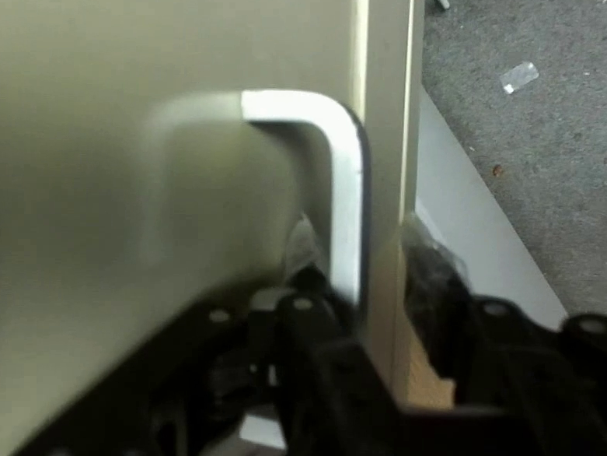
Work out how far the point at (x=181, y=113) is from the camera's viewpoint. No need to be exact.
about 13 centimetres
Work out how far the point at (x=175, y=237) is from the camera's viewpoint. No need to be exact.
about 13 centimetres
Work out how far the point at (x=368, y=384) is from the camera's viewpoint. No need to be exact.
about 10 centimetres
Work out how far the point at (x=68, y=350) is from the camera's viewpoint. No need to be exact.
about 10 centimetres
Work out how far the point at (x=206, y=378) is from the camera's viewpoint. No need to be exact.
about 11 centimetres
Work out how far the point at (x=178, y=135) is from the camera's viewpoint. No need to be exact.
about 13 centimetres
